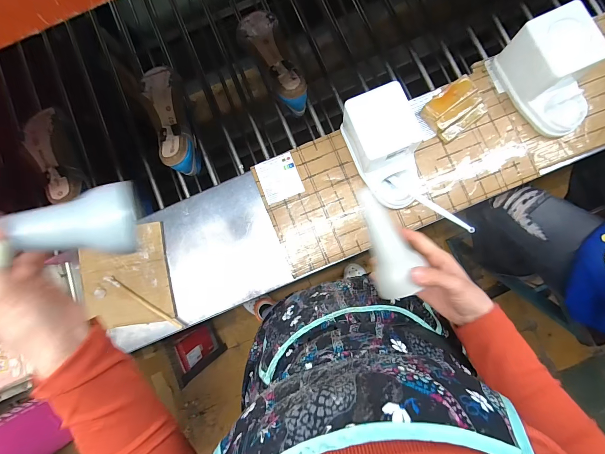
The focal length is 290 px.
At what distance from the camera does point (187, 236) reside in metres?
0.585

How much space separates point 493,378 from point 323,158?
42.8 cm

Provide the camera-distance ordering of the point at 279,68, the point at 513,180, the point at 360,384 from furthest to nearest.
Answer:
the point at 279,68, the point at 513,180, the point at 360,384

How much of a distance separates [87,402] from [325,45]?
1.086m

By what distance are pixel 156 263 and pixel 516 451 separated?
1.932ft

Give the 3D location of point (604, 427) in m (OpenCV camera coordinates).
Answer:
(1.260, 0.833, 1.153)

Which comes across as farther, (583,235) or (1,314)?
(583,235)

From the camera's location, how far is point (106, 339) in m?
0.281

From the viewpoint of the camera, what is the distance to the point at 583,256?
0.581m

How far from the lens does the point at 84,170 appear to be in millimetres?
656

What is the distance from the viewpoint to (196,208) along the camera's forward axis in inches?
23.33

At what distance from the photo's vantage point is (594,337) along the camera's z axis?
68.7cm

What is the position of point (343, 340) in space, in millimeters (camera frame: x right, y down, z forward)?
(45, 121, 306)

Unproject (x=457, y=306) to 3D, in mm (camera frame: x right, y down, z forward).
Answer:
(182, 92, 328)

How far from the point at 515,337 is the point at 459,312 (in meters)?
0.065

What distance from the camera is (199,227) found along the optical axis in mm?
585

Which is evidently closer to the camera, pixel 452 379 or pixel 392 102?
pixel 452 379

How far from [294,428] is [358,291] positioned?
25.0 cm

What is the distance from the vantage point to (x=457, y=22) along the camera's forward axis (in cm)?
93.0

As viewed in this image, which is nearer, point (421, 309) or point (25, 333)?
point (25, 333)

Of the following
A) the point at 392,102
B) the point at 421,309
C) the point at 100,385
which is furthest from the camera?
the point at 392,102

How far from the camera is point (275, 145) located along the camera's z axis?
3.011ft

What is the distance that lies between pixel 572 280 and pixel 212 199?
79.5 cm
